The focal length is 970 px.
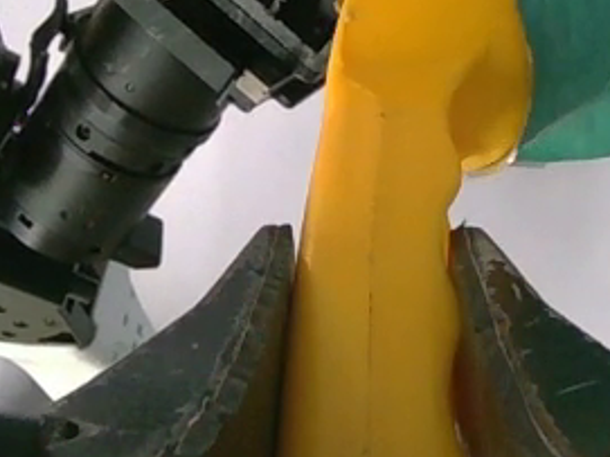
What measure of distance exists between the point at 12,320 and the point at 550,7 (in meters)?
0.309

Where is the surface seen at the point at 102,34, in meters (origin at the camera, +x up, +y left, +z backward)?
(0.066, 0.068, -0.328)

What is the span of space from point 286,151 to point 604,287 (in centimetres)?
31.0

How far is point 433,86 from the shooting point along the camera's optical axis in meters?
0.147

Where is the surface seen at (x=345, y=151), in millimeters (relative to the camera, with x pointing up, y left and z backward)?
(11, -6, -133)

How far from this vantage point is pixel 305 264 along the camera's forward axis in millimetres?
119

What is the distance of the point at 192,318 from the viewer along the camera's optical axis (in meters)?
0.105

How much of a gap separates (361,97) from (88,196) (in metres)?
0.231

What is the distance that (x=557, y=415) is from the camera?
7.7cm

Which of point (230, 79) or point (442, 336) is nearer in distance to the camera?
point (442, 336)

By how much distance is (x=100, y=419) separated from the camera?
0.078m

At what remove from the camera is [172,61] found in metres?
0.322

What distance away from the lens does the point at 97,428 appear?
0.248 ft

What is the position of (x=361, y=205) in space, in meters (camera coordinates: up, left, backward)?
(0.003, -0.007, -0.124)

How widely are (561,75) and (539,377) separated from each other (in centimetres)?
9.8

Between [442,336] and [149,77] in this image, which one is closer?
[442,336]

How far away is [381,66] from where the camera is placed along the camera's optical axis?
148 millimetres

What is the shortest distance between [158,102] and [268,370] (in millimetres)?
247

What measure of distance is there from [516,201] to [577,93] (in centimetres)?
68.0

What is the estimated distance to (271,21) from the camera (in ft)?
0.994
